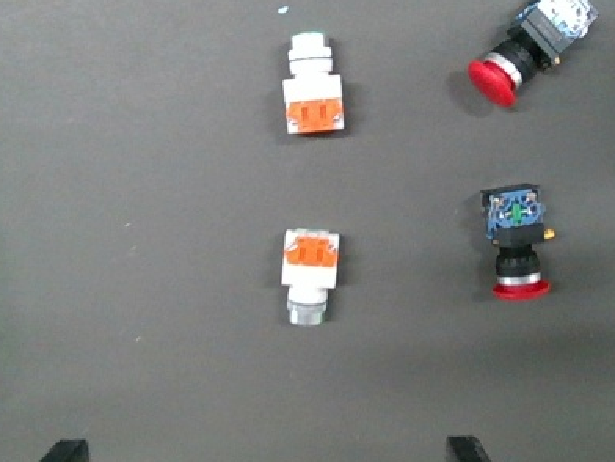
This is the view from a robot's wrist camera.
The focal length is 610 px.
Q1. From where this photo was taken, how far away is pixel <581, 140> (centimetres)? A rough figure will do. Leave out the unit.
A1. 42

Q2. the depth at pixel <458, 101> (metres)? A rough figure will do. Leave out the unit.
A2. 0.41

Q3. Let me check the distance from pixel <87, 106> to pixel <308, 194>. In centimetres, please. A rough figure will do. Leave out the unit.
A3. 16

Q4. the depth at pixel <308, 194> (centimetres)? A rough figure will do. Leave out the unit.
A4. 43

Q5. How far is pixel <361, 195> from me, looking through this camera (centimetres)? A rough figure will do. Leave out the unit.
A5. 43

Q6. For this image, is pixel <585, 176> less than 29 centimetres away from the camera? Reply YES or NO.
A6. NO

